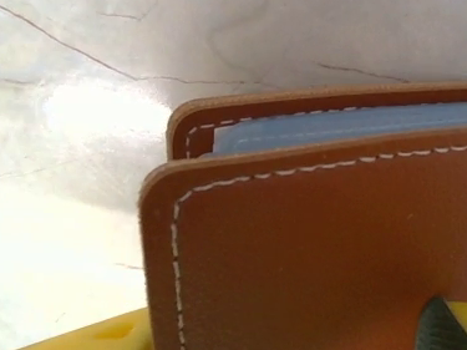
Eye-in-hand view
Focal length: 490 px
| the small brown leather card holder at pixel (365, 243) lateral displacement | Right by 0.4 in |
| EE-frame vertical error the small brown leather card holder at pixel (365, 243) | Up by 1.0 in |
